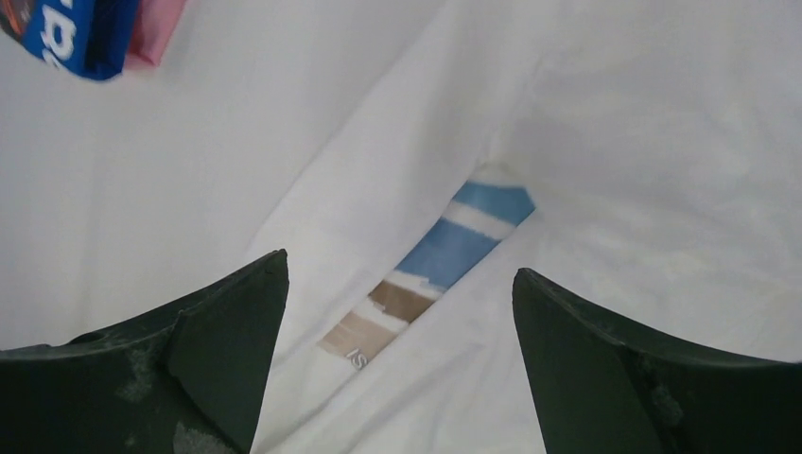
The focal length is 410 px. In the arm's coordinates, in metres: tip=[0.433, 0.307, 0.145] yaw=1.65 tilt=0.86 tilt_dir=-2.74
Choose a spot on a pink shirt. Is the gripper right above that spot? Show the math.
Pink shirt: at (156, 23)
Going straight down, the gripper lands at: (462, 240)
Gap right in the image ~ -0.229 m
Gap up in the image ~ 0.156 m
Image right, in the arm's axes = (cos(yaw), sin(yaw)) = (cos(1.65), sin(1.65)) = (-0.079, 0.997)
Image up, in the arm's axes = (-sin(yaw), cos(yaw)) = (-0.997, -0.079)
Move = gap right * image right + gap up * image up = -0.229 * (-0.079, 0.997) + 0.156 * (-0.997, -0.079) = (-0.137, -0.241) m
Goal = tip + move = (0.433, 0.307) + (-0.137, -0.241) = (0.296, 0.066) m
Distance to move = sqrt((-0.137)**2 + (-0.241)**2) = 0.277 m
Lined up (within 0.02 m)? 0.277 >= 0.02, so no
